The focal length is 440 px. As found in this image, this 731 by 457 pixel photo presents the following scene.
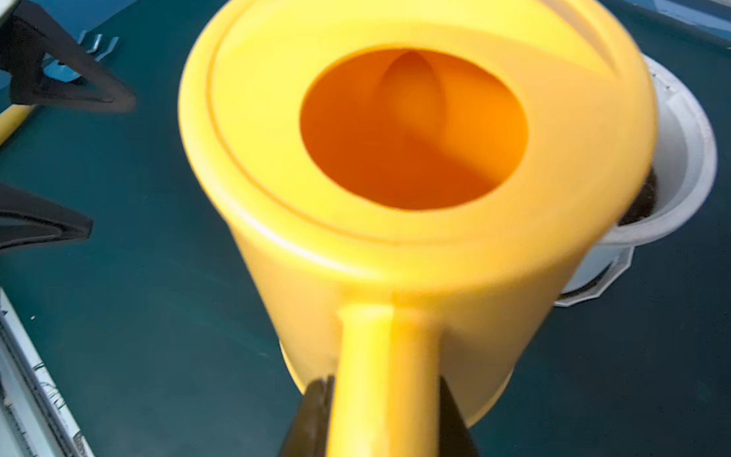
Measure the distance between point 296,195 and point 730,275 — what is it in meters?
0.472

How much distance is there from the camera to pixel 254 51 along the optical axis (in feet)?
0.281

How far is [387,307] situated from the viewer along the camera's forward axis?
64 mm

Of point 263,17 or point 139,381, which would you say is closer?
point 263,17

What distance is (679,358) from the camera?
379 millimetres

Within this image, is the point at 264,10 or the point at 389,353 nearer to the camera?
the point at 389,353

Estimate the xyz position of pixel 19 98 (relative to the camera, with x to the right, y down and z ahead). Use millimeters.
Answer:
(-221, -77, 270)

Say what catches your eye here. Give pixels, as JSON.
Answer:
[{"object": "yellow watering can", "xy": [417, 210]}]

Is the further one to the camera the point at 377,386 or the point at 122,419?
the point at 122,419

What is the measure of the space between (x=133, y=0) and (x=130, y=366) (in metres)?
0.535

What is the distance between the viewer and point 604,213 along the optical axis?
2.69 inches

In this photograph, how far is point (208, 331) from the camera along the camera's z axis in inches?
16.24

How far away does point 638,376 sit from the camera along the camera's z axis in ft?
1.229

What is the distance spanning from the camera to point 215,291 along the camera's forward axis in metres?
0.428

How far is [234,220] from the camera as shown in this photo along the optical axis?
0.223 ft

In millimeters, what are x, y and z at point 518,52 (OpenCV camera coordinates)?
(32, -34, 88)

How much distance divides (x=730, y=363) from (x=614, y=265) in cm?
10.2

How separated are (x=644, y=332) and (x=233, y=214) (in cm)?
41.6
